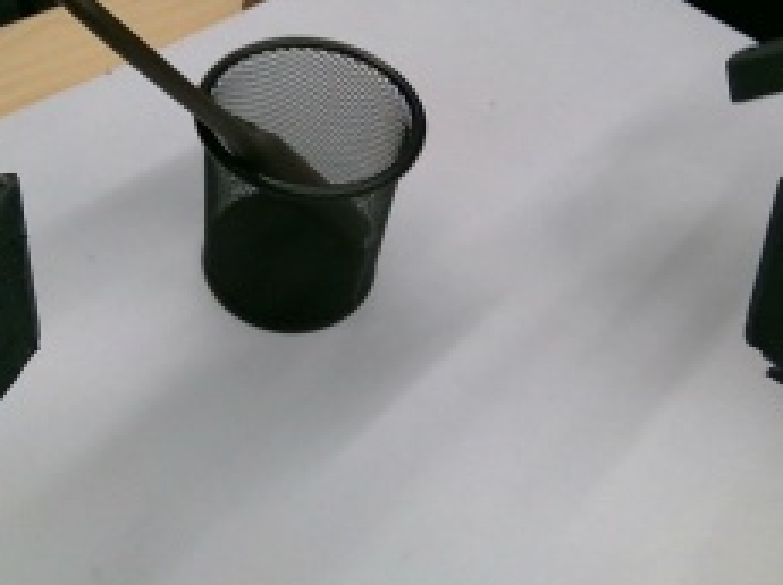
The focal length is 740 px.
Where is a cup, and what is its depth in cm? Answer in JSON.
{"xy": [291, 232], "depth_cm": 28.1}
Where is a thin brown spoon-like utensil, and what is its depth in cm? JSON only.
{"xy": [250, 141], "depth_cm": 25.0}
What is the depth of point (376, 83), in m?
0.312
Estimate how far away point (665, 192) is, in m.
0.426
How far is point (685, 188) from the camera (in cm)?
43.0
